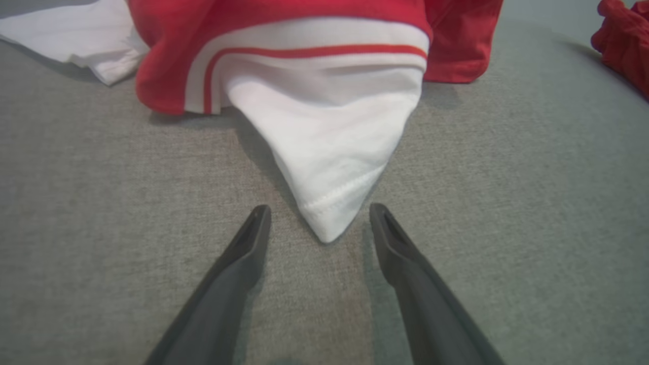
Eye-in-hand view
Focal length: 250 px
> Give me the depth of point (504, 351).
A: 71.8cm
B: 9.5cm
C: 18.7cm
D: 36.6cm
B
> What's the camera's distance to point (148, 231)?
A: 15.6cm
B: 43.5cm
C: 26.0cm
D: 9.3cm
D
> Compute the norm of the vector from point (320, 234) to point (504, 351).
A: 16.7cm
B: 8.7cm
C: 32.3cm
B
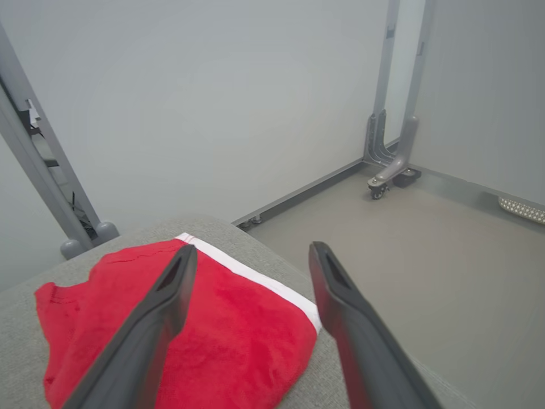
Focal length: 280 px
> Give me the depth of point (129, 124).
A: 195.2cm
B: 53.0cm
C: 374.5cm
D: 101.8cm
B
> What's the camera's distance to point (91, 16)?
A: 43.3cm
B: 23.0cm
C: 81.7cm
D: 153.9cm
A
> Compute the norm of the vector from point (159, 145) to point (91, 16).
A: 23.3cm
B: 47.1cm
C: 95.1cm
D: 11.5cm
A
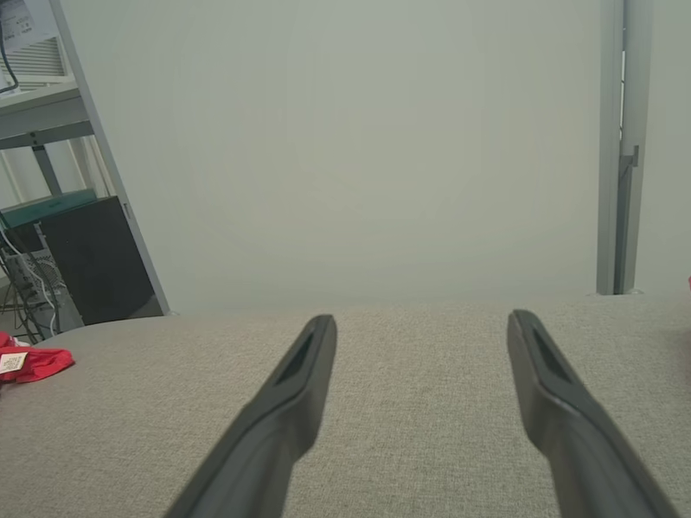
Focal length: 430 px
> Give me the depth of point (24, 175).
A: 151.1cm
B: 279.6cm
B
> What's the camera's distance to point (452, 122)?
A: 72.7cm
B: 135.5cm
A
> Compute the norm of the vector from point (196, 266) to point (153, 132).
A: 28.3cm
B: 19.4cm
A
